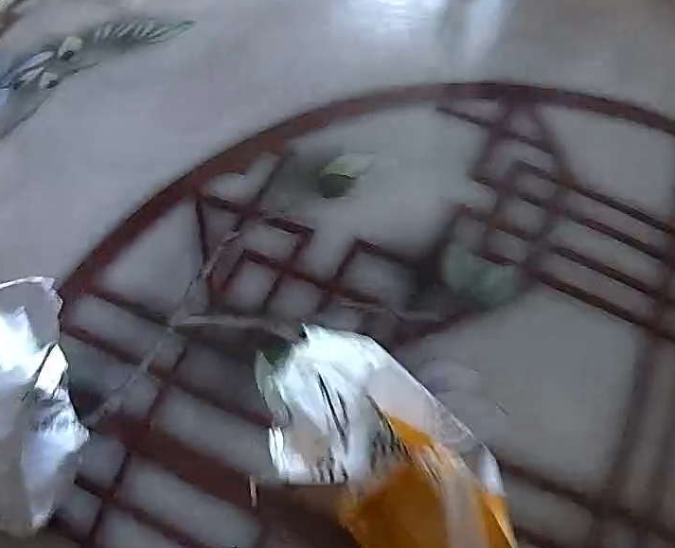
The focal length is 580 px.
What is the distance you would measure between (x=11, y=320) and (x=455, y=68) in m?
0.199

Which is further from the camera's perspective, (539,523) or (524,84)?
(524,84)

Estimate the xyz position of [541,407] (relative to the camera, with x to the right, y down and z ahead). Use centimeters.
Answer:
(6.1, 3.9, 16.3)

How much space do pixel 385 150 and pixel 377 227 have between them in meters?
0.036

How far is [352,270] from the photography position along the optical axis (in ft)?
0.628

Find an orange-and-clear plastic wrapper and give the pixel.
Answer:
(393, 471)

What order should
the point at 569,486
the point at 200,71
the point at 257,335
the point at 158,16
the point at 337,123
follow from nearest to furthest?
the point at 569,486
the point at 257,335
the point at 337,123
the point at 200,71
the point at 158,16

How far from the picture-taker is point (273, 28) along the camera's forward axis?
10.46 inches

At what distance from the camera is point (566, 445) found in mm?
157

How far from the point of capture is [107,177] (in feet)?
0.733

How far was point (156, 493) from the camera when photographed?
15.8cm

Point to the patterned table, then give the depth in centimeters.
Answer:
[611, 17], 26.9 centimeters

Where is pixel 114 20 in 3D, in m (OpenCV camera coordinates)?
(-0.126, -0.146, 0.288)

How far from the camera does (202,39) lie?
0.266 metres

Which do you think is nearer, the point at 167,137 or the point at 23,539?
the point at 23,539

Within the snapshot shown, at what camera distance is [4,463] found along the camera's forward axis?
0.123 m

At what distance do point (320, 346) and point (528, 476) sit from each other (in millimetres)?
75

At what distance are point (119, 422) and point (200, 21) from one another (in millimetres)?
205

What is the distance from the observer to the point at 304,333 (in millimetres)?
181
